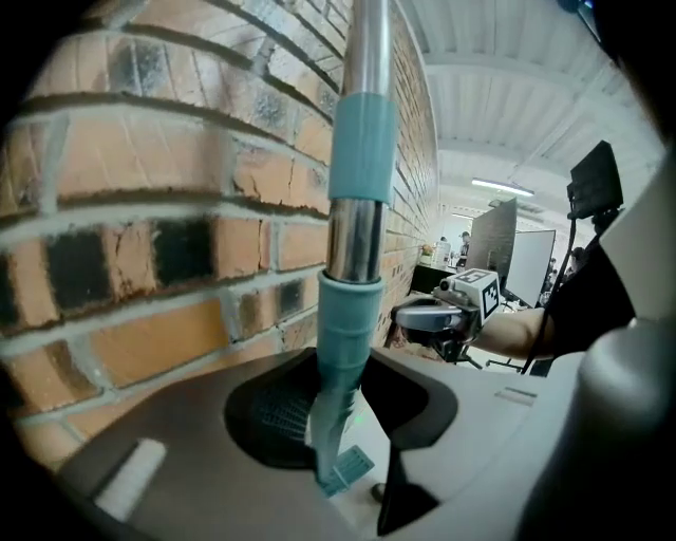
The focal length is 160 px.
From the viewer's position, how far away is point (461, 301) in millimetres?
214

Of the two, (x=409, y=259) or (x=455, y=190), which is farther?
(x=455, y=190)

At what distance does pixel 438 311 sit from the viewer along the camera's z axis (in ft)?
0.665

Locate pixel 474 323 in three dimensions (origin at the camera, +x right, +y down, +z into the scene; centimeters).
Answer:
(20.7, 8.3, 19.2)

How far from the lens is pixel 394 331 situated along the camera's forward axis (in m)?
0.914

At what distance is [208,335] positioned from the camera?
0.352ft

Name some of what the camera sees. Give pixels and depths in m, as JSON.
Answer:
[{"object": "pole", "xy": [358, 227], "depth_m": 0.058}]

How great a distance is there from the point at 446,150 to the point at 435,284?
2.275 m

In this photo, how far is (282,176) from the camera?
0.438ft

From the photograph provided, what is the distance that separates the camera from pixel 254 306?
143mm

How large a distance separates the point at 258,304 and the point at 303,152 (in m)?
0.164

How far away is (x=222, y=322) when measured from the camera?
117 mm

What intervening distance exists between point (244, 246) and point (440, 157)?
3.752 meters

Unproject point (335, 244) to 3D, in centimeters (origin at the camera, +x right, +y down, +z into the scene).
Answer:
(-0.1, -1.0, 6.3)

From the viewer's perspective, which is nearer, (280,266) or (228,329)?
(228,329)

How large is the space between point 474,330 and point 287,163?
33.3 cm

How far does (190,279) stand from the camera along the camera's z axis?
0.297ft

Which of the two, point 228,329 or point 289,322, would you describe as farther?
point 289,322
